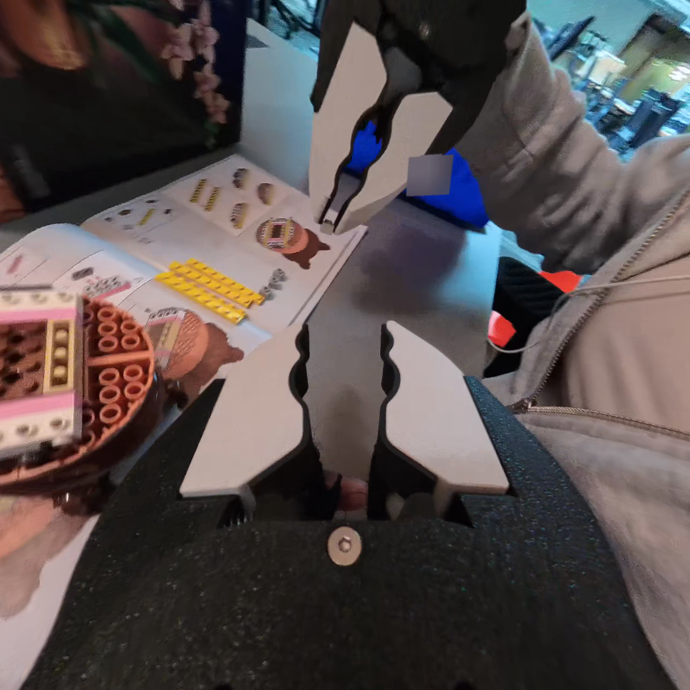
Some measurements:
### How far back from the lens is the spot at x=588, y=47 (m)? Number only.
3.883

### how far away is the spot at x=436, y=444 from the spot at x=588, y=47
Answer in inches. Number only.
252.5

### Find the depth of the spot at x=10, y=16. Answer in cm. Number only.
14.9

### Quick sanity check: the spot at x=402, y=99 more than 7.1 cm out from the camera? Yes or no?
yes

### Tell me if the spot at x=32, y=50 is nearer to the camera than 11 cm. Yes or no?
no

